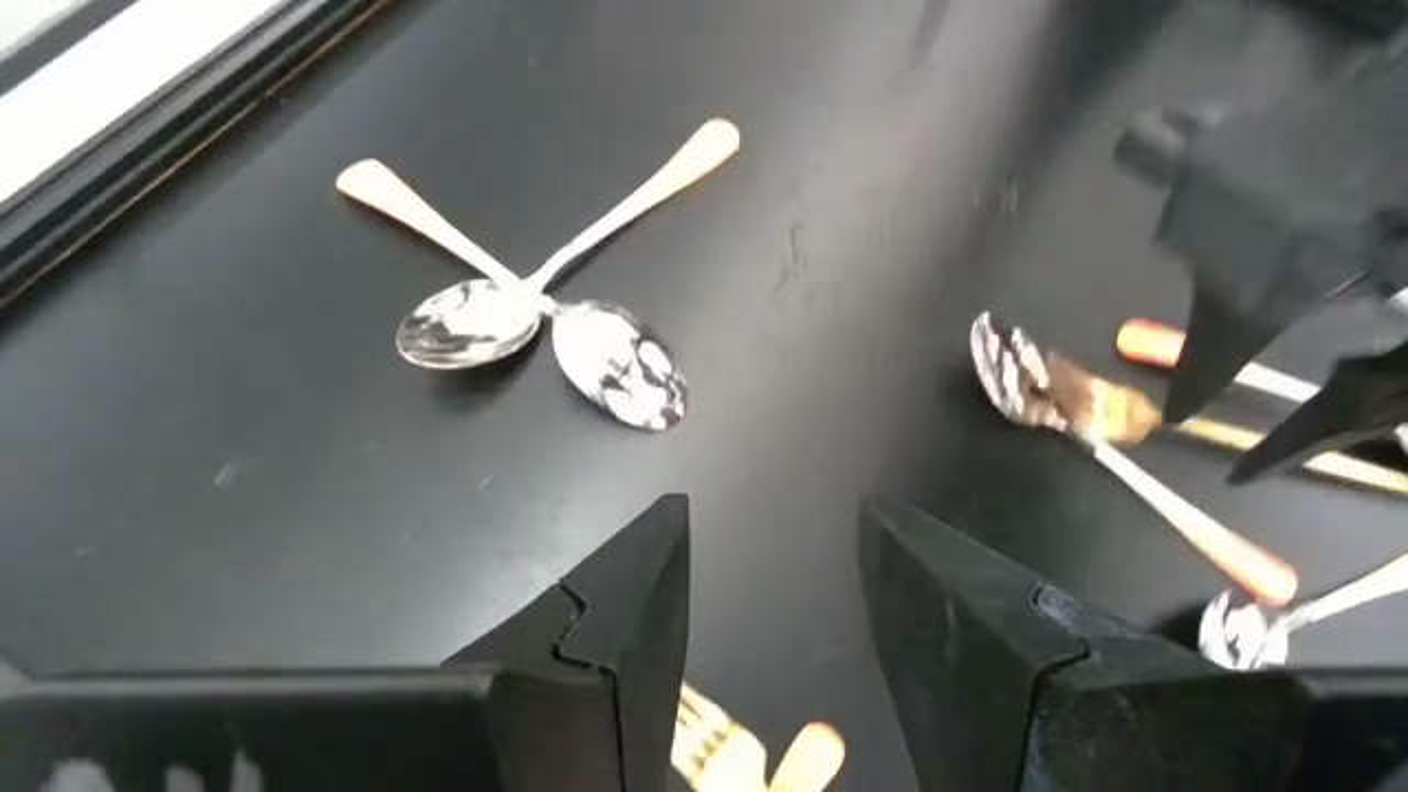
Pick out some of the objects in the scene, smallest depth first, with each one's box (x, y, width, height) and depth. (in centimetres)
silver spoon: [1199, 554, 209, 117]; 27.8 cm
silver spoon: [337, 119, 402, 312]; 30.4 cm
silver spoon: [970, 312, 328, 291]; 31.9 cm

